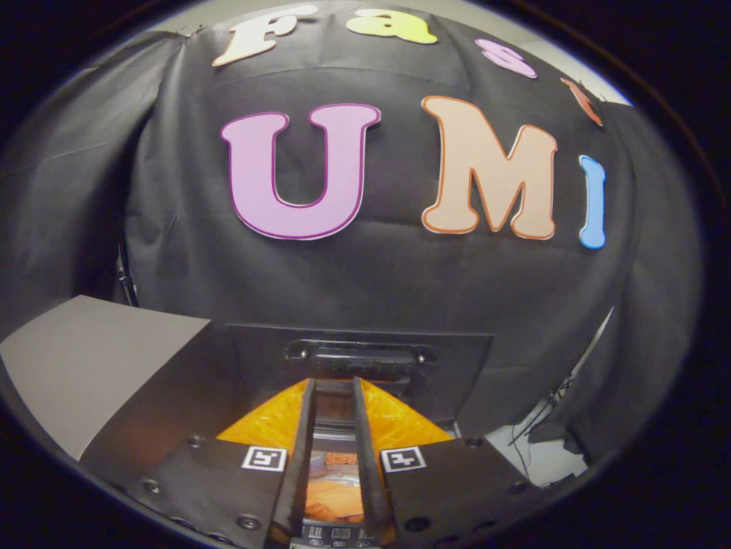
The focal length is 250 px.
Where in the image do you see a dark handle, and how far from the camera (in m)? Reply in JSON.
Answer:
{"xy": [360, 354], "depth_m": 0.282}

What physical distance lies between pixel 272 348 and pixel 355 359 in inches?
4.34

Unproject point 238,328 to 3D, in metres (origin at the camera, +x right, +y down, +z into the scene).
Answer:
(-0.160, 0.078, 0.281)

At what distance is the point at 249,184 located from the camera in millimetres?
422

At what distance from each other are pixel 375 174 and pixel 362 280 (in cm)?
22.8

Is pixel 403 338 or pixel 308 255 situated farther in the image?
pixel 308 255

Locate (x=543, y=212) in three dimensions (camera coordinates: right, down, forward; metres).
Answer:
(0.368, -0.149, 0.402)

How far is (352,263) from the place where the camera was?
1.549 ft

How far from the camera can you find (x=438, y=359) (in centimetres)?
30.2

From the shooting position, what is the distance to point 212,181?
0.423 m

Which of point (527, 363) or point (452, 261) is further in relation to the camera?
point (527, 363)

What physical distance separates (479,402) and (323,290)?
0.611 metres

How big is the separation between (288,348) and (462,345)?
0.737 ft

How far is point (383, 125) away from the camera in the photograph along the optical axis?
351 mm

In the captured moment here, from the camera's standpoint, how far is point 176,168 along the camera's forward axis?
39.1 centimetres

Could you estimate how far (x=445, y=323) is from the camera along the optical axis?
507 millimetres

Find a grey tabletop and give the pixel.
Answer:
[94, 366]

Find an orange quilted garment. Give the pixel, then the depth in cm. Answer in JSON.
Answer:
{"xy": [402, 422], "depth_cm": 9.1}

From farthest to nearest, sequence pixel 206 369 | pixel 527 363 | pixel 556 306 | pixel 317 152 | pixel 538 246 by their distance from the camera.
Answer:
pixel 527 363 > pixel 556 306 > pixel 538 246 > pixel 317 152 > pixel 206 369

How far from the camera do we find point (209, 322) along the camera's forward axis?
282 millimetres
